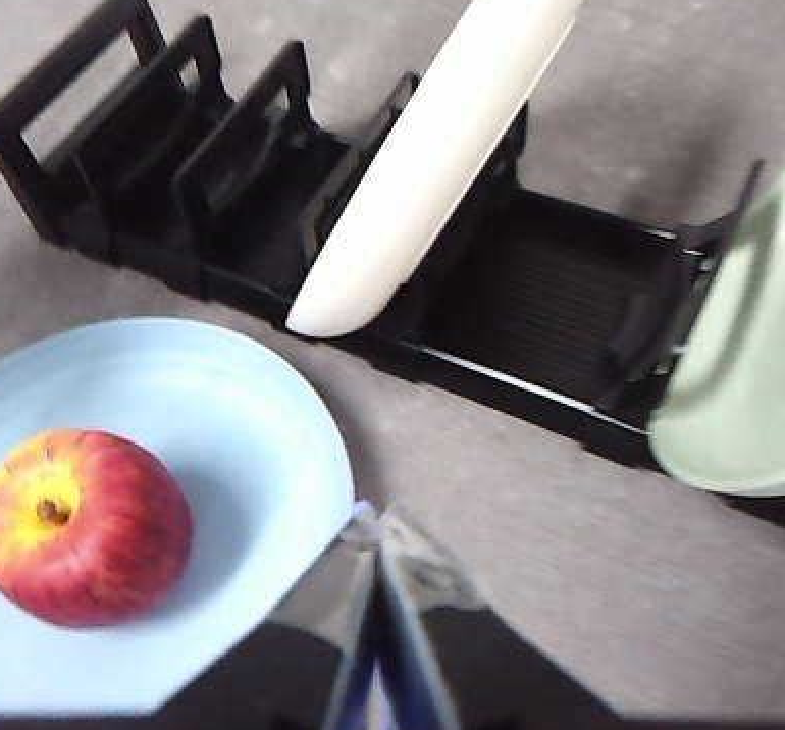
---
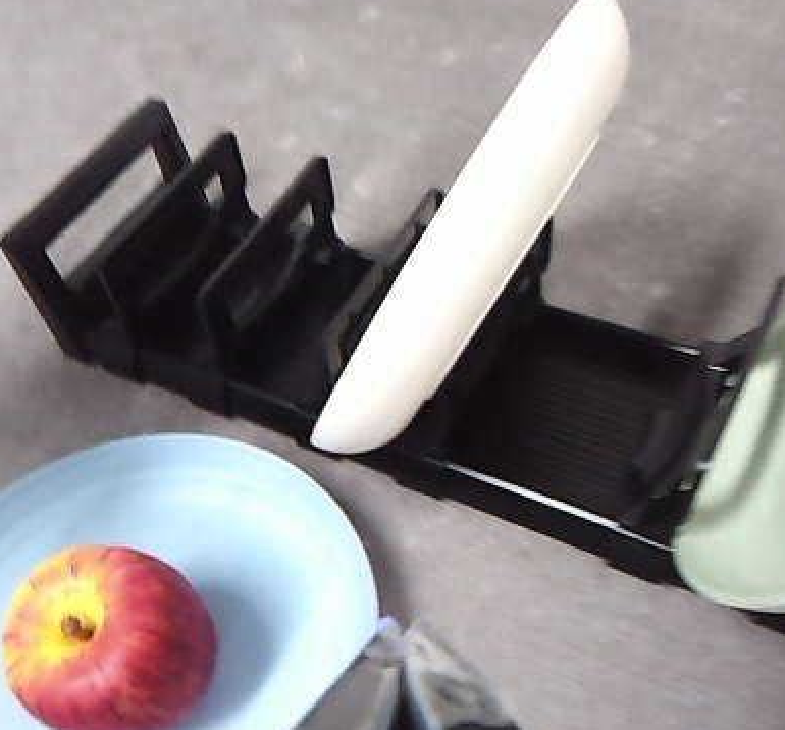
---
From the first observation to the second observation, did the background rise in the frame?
No

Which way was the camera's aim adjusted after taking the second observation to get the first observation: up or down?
Down

